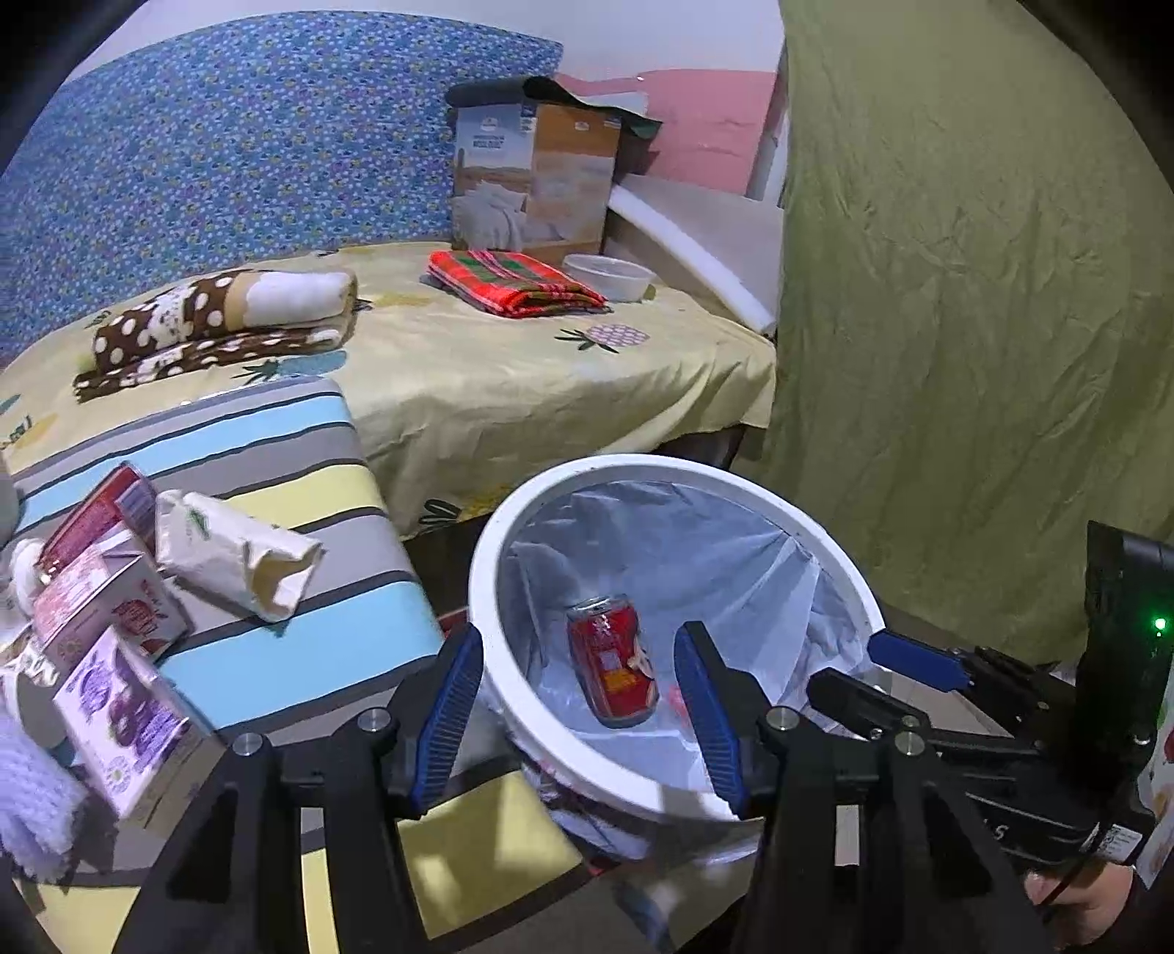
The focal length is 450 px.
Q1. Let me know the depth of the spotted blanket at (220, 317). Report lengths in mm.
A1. Maybe 442mm.

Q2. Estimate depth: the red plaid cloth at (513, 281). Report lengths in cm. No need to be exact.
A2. Maybe 77cm.

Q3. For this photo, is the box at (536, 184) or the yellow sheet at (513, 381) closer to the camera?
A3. Should be the yellow sheet.

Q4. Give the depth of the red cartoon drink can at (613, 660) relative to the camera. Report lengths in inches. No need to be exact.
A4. Maybe 12in.

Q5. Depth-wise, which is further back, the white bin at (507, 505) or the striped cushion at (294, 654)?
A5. The white bin is deeper.

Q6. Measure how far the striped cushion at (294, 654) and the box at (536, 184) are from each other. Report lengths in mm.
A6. Roughly 1130mm in a straight line.

